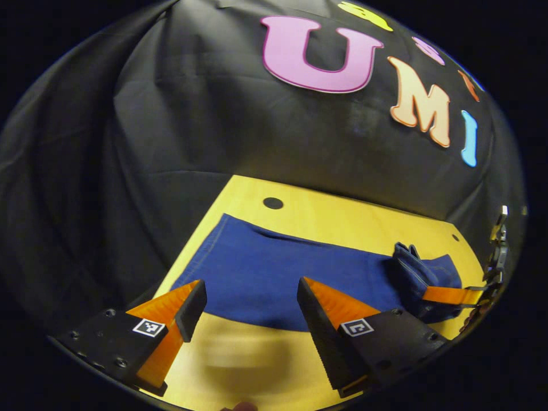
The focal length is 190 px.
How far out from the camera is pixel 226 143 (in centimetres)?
51.2

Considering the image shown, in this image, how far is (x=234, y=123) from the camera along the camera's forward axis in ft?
1.53

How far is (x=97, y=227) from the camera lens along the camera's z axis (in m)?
0.37

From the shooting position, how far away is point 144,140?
43.9 cm

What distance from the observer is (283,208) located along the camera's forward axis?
0.47 metres

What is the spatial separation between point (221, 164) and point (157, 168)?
22.2 cm

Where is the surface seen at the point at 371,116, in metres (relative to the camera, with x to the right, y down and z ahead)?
(0.282, -0.280, 0.399)

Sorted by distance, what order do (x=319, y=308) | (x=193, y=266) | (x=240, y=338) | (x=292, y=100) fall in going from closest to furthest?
(x=319, y=308) < (x=240, y=338) < (x=193, y=266) < (x=292, y=100)

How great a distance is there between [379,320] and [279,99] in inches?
20.42

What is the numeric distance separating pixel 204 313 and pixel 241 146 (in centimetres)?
49.1

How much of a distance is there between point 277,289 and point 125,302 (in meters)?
0.73

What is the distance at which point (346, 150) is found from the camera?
0.48 metres

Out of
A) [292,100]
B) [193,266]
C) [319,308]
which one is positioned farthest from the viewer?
[292,100]

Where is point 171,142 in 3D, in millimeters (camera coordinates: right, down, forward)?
(-319, -231, 480)

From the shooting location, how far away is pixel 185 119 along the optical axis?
1.467 feet

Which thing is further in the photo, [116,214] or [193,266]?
[116,214]

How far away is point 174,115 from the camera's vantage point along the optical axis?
429 mm

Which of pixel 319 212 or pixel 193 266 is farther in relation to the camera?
pixel 319 212

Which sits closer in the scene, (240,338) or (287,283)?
(240,338)

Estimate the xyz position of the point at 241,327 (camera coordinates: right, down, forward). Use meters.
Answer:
(-0.037, 0.184, 0.188)

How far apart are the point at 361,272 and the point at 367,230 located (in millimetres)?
170

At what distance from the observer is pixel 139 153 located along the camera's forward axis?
45.7 centimetres

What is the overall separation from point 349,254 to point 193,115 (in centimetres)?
58.4
